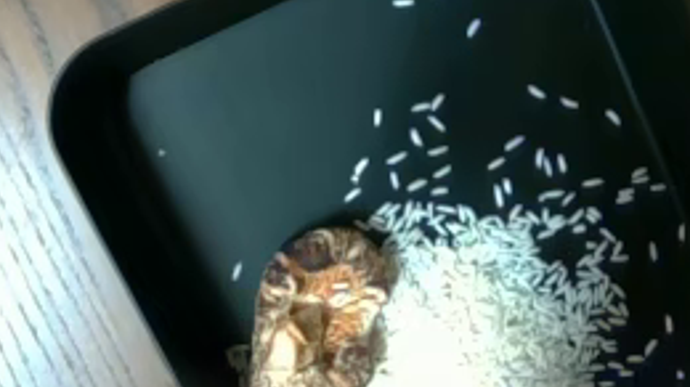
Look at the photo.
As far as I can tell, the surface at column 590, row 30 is 29 cm from the camera.
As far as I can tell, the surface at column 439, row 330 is 30 cm from the camera.
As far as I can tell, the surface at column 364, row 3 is 28 cm from the camera.
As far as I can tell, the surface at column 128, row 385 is 30 cm from the camera.
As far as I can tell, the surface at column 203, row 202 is 29 cm from the camera.
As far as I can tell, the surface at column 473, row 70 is 29 cm from the camera.
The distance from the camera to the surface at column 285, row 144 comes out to 29 cm.
